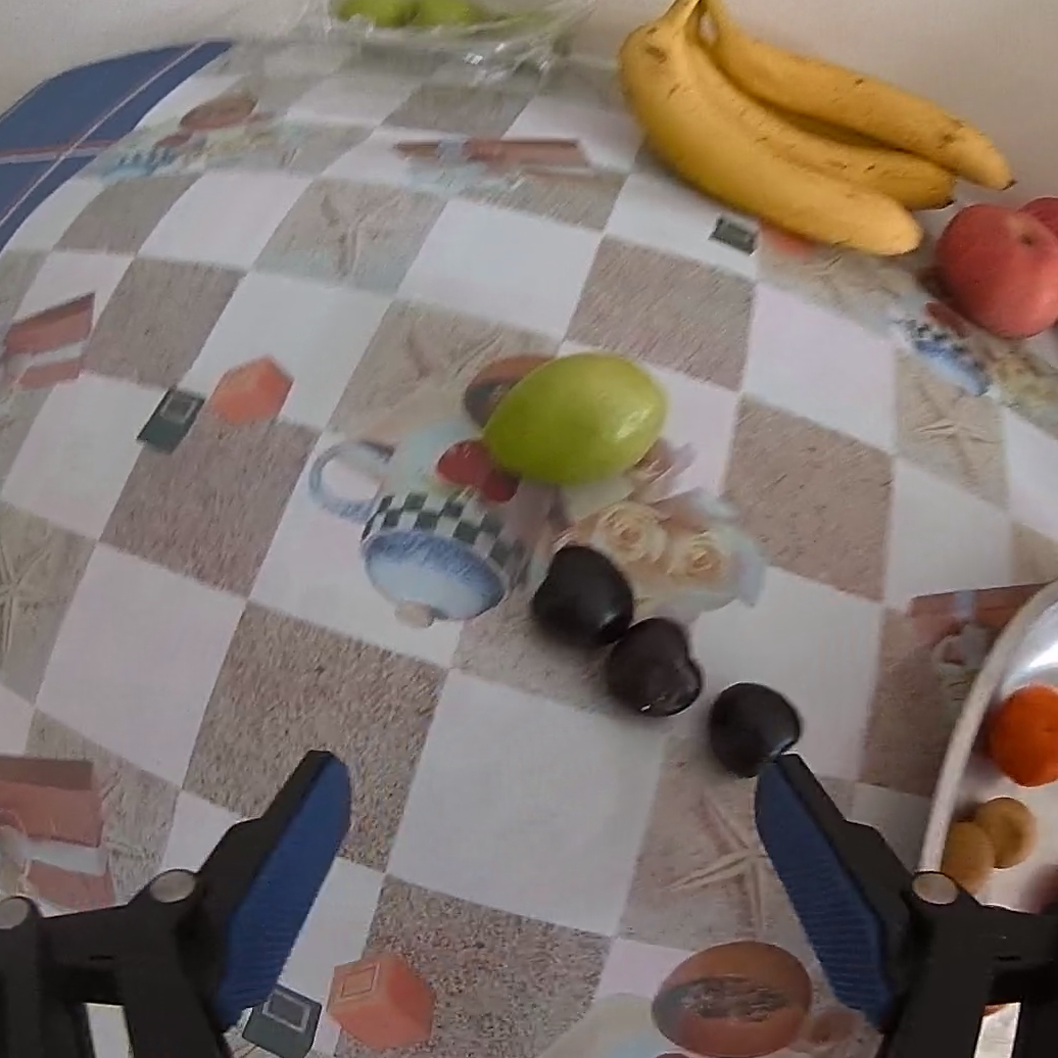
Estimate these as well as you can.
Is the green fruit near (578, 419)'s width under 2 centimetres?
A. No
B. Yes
A
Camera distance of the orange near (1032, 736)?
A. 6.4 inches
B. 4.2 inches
A
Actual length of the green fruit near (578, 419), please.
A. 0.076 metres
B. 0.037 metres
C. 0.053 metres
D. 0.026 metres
C
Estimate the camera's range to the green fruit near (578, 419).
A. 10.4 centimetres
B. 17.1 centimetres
B
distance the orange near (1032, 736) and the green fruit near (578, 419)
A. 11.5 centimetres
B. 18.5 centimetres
B
